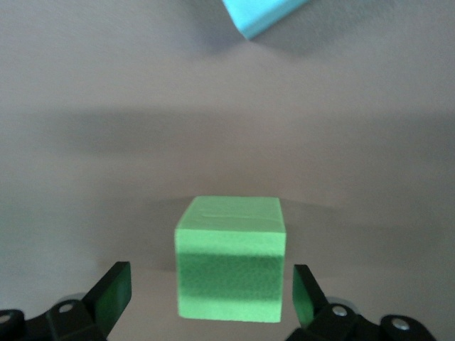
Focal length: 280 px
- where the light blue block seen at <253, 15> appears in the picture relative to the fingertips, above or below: above
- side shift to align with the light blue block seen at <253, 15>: right: 1.9 cm
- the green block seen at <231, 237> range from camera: 13.2 cm
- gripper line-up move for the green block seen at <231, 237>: right: 1.1 cm; up: 3.4 cm
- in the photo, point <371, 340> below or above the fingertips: below
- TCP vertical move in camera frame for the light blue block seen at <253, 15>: up
